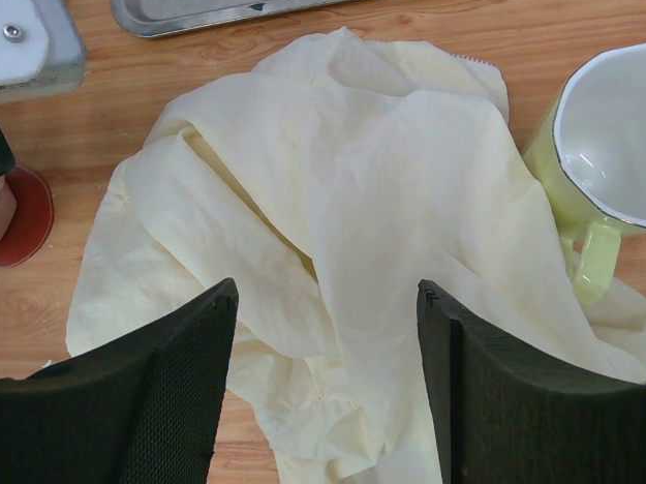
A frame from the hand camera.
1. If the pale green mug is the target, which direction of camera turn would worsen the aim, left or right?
left
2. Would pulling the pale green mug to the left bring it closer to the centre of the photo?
yes
